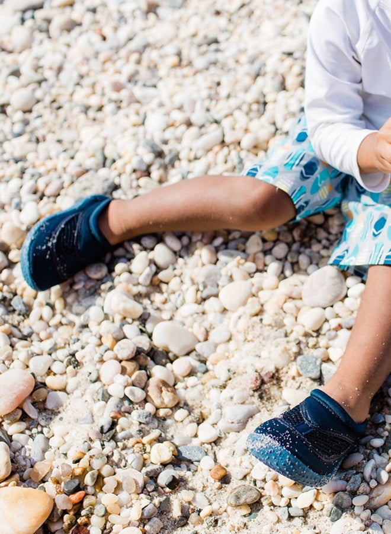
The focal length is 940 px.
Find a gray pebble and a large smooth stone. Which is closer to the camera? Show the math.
Gray pebble: at (243, 495), depth ≈ 96.4 cm
Large smooth stone: at (173, 337), depth ≈ 108.4 cm
Comparison: 96.4 < 108.4
Closer: gray pebble
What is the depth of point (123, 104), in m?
1.328
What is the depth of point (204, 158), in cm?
123.4
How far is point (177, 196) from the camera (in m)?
1.116
